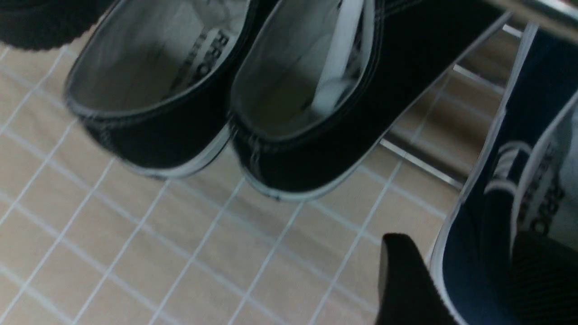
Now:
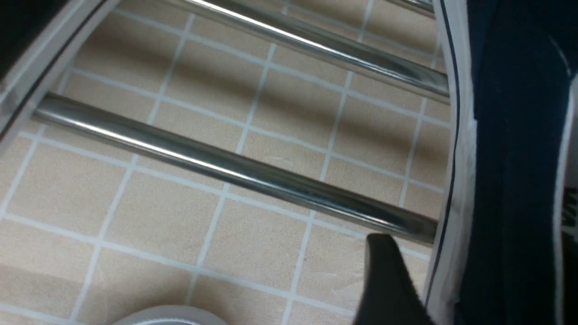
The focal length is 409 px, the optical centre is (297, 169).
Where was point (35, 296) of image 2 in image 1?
[317, 260]
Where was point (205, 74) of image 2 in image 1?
[455, 130]
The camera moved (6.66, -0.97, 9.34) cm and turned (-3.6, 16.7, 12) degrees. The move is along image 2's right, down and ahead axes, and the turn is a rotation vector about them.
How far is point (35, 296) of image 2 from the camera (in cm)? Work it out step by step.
Same point in image 1: (317, 260)
Lens distortion: small
With the camera's turn undone = (317, 260) rotated by (3.6, -16.7, -12) degrees = (213, 242)
Shift in x = 213 - 35 = 178 px
Pixels from centre = 213 - 297 = -84 px
Depth = (focal length * move right - pixels from centre * move ahead) / shift = (409 * 6.66 - (-84) * 9.34) / 178 = (2723.94 - (-784.56)) / 178 = 3508.5 / 178 = 19.7 cm
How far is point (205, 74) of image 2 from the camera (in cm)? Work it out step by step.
Same point in image 1: (455, 130)
Lens distortion: small
With the camera's turn undone = (455, 130) rotated by (3.6, -16.7, -12) degrees = (317, 89)
Shift in x = 317 - 205 = 112 px
Pixels from centre = 317 - 297 = 20 px
Depth = (focal length * move right - pixels from centre * move ahead) / shift = (409 * 6.66 - 20 * 9.34) / 112 = (2723.94 - 186.8) / 112 = 2537.14 / 112 = 22.7 cm
